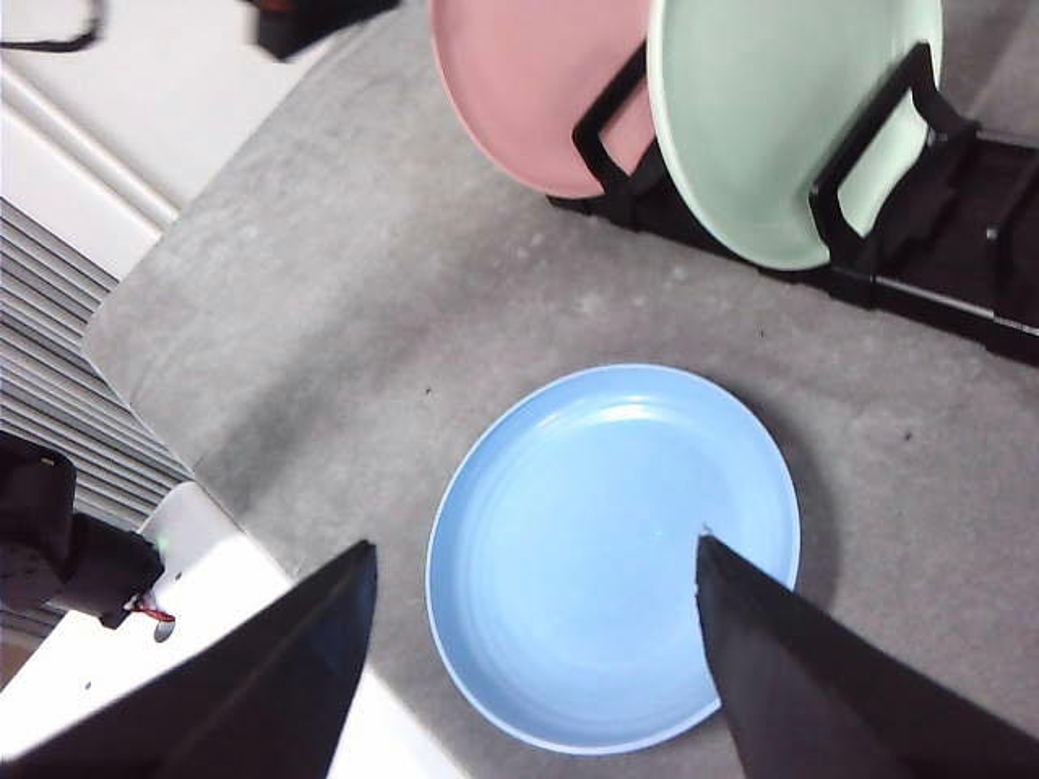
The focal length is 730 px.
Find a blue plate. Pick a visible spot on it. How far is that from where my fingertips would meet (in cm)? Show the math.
Where the fingertips would meet: at (538, 563), depth ≈ 12.3 cm
Blue plate: at (614, 552), depth ≈ 38.2 cm
Forward = object depth - fingertip depth = 38.2 - 12.3 = 25.9 cm
Right of the fingertips ≈ 4.2 cm
Down from the fingertips ≈ 5.7 cm
Distance = sqrt(forward^2 + right^2 + down^2) = sqrt(25.9^2 + 4.2^2 + 5.7^2) = 26.9 cm
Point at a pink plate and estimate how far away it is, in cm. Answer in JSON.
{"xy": [530, 80], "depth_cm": 48.2}
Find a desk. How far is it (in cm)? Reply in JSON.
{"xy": [291, 292], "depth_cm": 65.4}
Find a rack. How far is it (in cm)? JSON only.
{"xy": [958, 242], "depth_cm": 38.2}
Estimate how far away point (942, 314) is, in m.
0.36
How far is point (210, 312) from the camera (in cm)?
69.8
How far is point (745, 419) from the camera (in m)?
0.37
